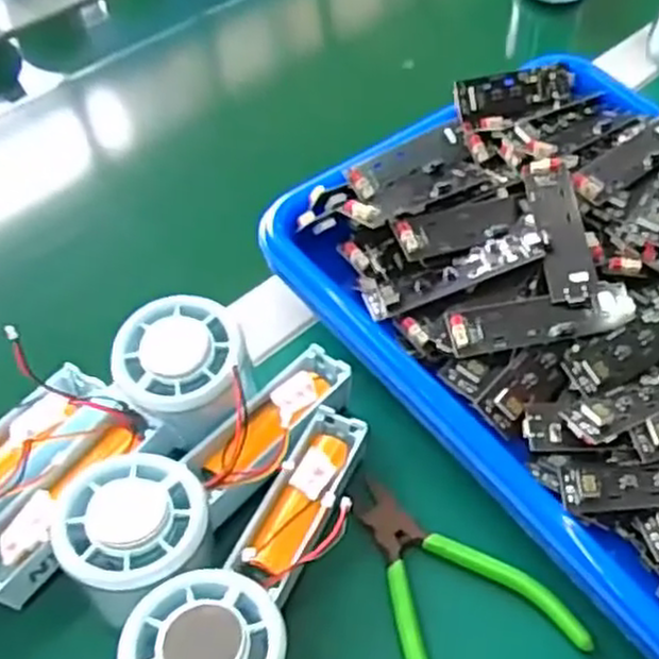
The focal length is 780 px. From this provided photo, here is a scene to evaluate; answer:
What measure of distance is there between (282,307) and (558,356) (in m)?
0.164

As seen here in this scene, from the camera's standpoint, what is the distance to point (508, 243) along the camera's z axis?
39.5 centimetres

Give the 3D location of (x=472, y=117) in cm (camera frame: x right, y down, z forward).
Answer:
(8.5, -12.2, 45.8)

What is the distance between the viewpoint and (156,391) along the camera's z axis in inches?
13.96

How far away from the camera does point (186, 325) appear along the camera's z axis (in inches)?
14.35

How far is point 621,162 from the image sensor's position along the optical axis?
426mm

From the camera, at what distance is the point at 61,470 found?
0.354 metres

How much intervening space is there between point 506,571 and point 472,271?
0.147 metres

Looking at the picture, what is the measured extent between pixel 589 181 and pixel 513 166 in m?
0.049

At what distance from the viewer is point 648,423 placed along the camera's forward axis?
1.098 feet

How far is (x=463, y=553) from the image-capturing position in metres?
0.349

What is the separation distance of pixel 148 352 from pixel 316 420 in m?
0.081

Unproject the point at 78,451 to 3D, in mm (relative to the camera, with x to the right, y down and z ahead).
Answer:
(-110, 55, 357)

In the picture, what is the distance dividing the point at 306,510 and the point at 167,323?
4.17 inches

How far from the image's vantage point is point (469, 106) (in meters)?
0.460

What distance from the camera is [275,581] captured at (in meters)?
0.316

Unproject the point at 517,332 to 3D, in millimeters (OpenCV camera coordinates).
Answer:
(91, 2, 371)

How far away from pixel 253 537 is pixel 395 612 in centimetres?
7.1
